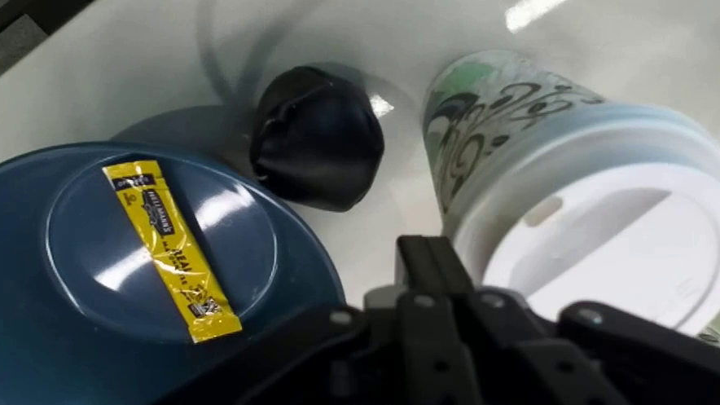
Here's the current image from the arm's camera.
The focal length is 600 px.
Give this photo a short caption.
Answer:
Tabletop items seen from a gripper camera
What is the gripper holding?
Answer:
The gripper doesn't appear to be holding anything.
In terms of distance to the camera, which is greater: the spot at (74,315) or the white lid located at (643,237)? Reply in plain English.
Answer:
Ranking the spot at (74,315) and the white lid located at (643,237) by depth, the farther comes out as the spot at (74,315).
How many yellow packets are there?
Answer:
There is one yellow packet.
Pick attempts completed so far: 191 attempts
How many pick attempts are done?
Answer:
So far, 191 attempts have been completed.
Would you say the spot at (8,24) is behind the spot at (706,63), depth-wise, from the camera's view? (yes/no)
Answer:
yes
